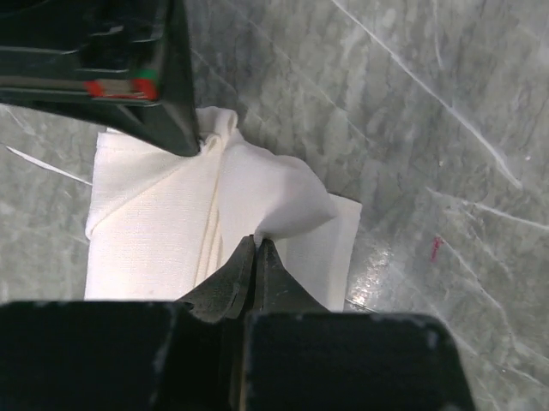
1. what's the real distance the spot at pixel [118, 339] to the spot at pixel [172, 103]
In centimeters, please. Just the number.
10.5
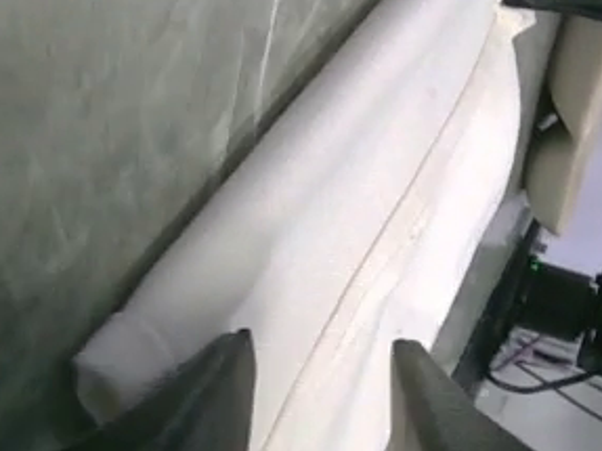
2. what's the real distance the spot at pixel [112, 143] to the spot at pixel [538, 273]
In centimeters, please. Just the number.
62.1
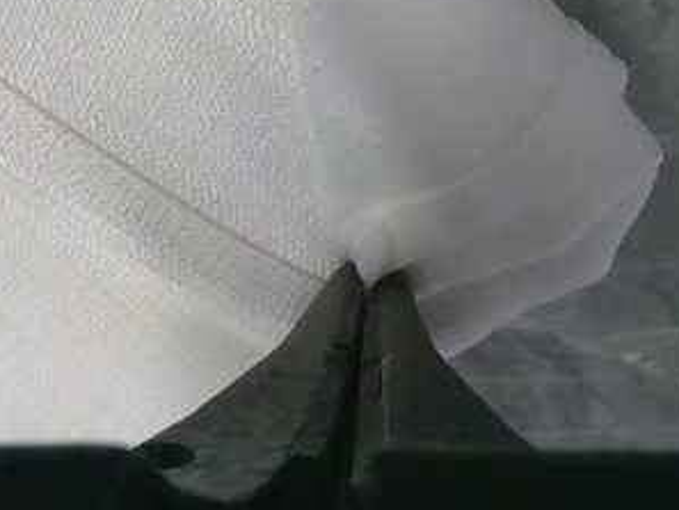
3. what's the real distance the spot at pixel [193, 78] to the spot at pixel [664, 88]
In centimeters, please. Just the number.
6.9
